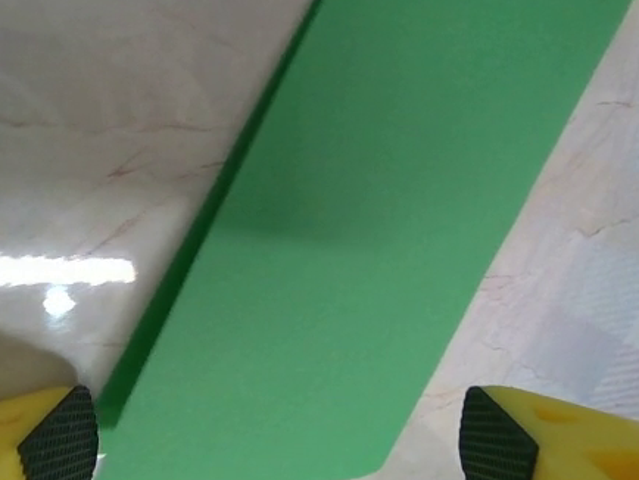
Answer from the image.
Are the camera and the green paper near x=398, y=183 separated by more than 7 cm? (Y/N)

Y

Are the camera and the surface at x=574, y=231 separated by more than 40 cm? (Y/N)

N

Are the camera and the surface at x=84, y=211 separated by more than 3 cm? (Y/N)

Y

